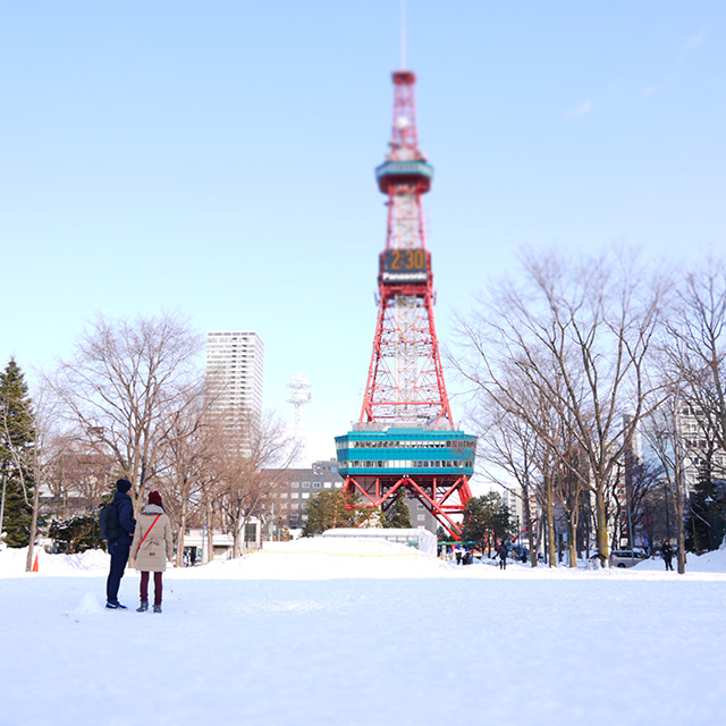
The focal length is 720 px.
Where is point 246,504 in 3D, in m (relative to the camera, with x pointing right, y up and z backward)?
(-7.77, -9.44, -48.12)

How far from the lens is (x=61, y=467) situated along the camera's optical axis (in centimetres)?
3772

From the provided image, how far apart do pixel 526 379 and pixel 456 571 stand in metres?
8.39

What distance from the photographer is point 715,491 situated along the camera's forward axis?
53781 millimetres

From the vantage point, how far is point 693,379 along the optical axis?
79.6 feet

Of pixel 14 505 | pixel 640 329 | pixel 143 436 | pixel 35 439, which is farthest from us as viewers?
pixel 14 505

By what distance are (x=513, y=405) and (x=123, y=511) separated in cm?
2322

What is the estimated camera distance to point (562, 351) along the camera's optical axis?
25062mm

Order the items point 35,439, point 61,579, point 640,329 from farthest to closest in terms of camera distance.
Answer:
1. point 35,439
2. point 640,329
3. point 61,579

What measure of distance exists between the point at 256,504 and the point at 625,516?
40.0 metres

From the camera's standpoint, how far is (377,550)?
1232 inches

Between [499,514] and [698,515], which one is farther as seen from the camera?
[499,514]

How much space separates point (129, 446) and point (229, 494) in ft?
46.9

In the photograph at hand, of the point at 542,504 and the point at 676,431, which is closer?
the point at 676,431

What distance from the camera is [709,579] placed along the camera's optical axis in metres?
21.0

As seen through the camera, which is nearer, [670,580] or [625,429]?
[670,580]

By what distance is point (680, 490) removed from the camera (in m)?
28.1

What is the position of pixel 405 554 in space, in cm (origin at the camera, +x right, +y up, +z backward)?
(183, -823, -3100)

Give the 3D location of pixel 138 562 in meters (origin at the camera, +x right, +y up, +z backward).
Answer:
(-3.05, -2.71, -9.82)

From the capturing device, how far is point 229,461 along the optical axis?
128 ft

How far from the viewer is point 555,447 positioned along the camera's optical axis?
25781 millimetres

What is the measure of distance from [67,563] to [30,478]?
9.41 meters

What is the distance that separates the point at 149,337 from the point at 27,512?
22.5 meters
